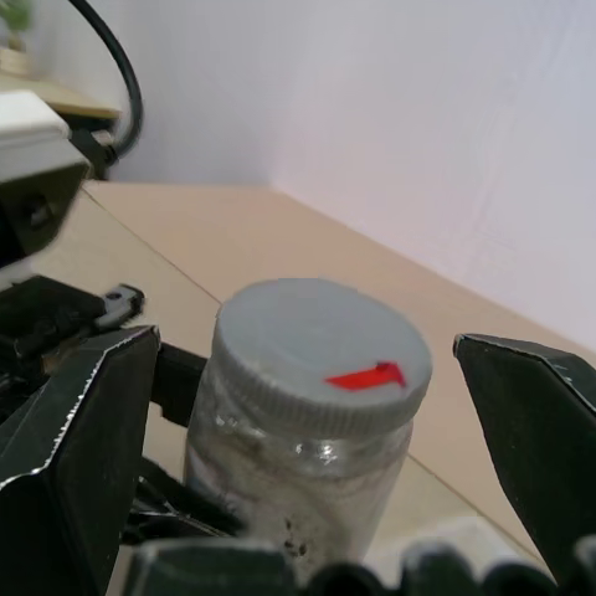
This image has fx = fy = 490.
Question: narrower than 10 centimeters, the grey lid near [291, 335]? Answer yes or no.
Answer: yes

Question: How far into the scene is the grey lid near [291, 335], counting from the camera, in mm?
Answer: approx. 104 millimeters

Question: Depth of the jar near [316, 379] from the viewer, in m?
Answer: approx. 0.095 meters

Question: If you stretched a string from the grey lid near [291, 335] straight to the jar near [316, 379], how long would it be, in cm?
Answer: approx. 1.3 centimeters

